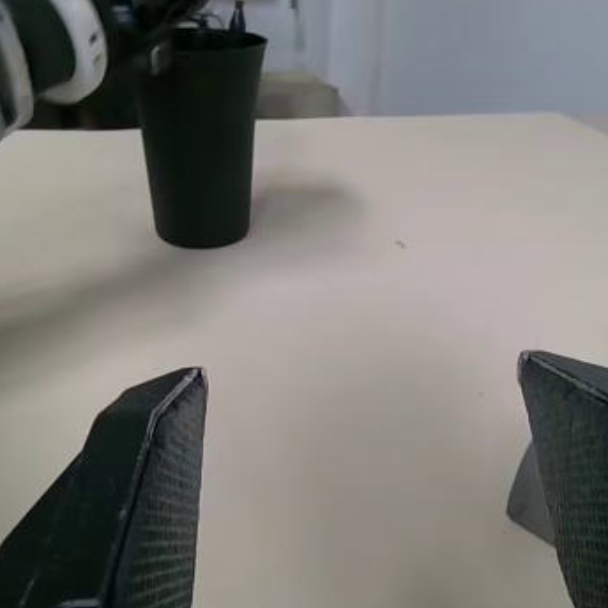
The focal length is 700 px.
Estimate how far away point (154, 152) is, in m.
0.395
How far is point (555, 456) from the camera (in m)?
0.092
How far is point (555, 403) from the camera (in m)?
0.091
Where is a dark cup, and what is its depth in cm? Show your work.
Pixel: (198, 218)
Edges: (142, 133), (253, 143)
Size in the image = √((253 - 142)² + (143 - 133)²) = 111 px
Real size ≈ 6.3 cm
Distance = focal length · real size / size in the image = 700 · 6.3 / 111 = 39.7 cm
